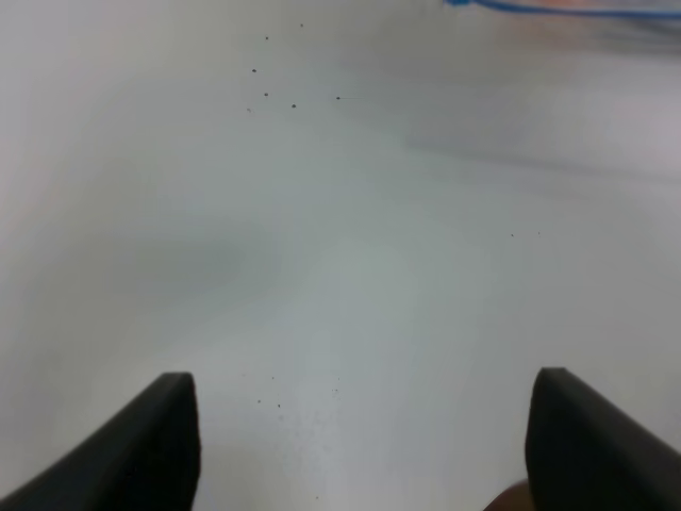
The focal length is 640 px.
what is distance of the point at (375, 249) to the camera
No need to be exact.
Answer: About 40 cm from the camera.
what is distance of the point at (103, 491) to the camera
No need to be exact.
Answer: About 8 cm from the camera.
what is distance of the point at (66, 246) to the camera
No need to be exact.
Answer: About 40 cm from the camera.
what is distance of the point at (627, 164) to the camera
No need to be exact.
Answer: About 44 cm from the camera.
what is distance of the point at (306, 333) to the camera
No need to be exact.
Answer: About 36 cm from the camera.
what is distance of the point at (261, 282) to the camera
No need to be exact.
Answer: About 39 cm from the camera.
